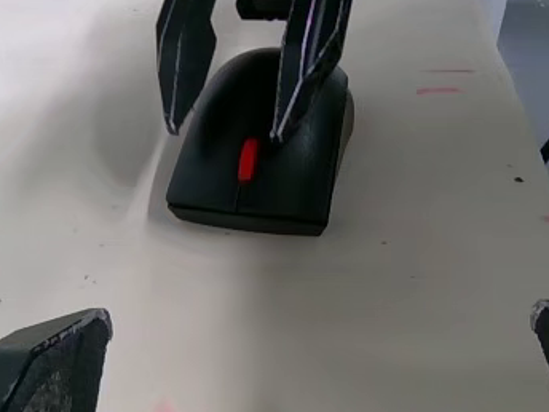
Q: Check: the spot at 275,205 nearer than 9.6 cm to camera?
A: No
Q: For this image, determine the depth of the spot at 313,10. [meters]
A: 0.222 m
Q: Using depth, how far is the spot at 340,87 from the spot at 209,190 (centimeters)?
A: 7.2 cm
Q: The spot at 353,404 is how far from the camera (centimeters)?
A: 17.0 cm
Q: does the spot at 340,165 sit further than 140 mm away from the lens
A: Yes
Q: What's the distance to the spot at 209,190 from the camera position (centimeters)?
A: 22.1 cm
